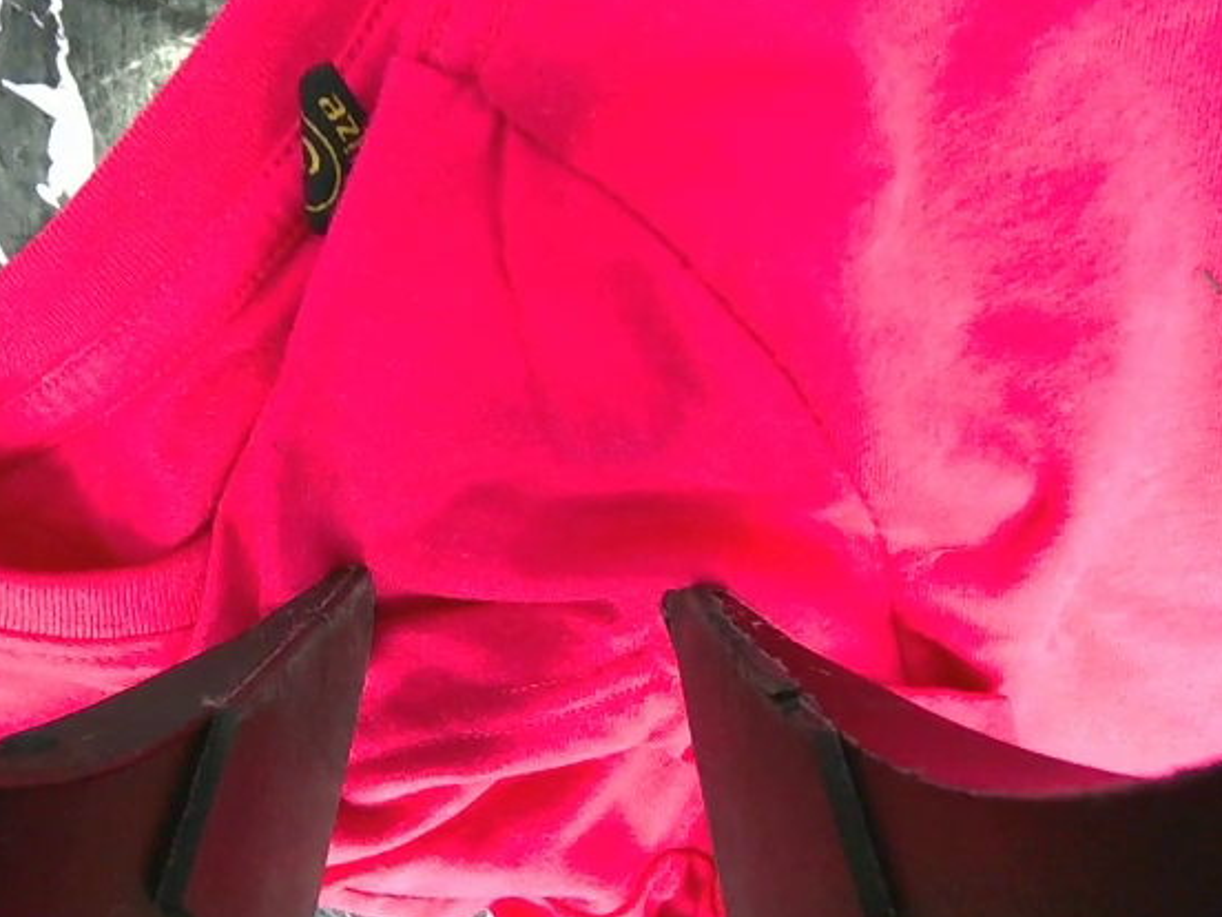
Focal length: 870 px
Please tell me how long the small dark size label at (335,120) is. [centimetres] 1.6 centimetres.
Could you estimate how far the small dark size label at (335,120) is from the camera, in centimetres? It's roughly 10.5 centimetres from the lens.
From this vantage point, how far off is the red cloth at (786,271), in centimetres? The red cloth at (786,271) sits about 11.7 centimetres away.
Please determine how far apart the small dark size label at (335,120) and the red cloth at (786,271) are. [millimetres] It comes to 62 millimetres.
